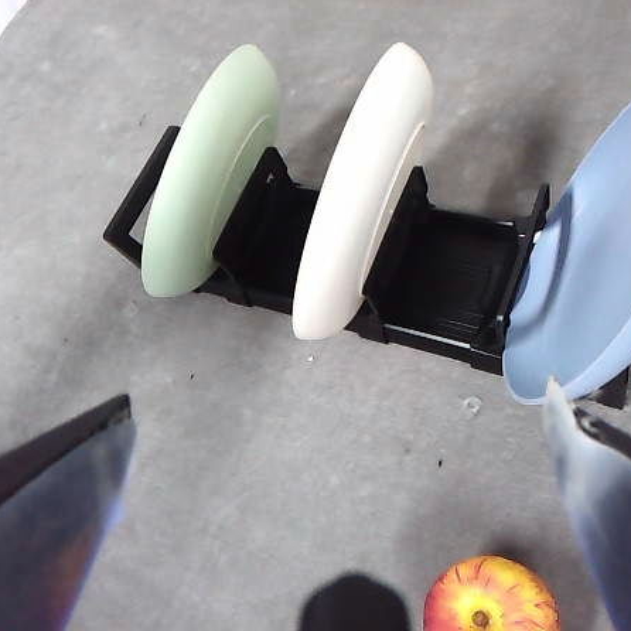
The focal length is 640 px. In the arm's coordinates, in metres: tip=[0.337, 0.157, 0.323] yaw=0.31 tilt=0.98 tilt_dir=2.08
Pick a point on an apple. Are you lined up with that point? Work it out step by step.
Apple: at (488, 594)
Where the gripper would land if it went straight down: (476, 588)
Gap right in the picture ≈ 0.006 m
Gap up in the picture ≈ -0.003 m
Picture right, in the arm's axes = (cos(yaw), sin(yaw)) = (cos(0.31), sin(0.31)) = (0.952, 0.305)
Picture up, in the arm's axes = (-sin(yaw), cos(yaw)) = (-0.305, 0.952)
Move = gap right × picture right + gap up × picture up = 0.006 × (0.952, 0.305) + (-0.003) × (-0.305, 0.952) = (0.007, -0.001) m
New position = tip + move = (0.337, 0.157) + (0.007, -0.001) = (0.344, 0.156) m
Length of the move = √(0.007² + (-0.001)²) = 0.007 m
Lined up (within 0.02 m)? 0.007 < 0.02, so yes
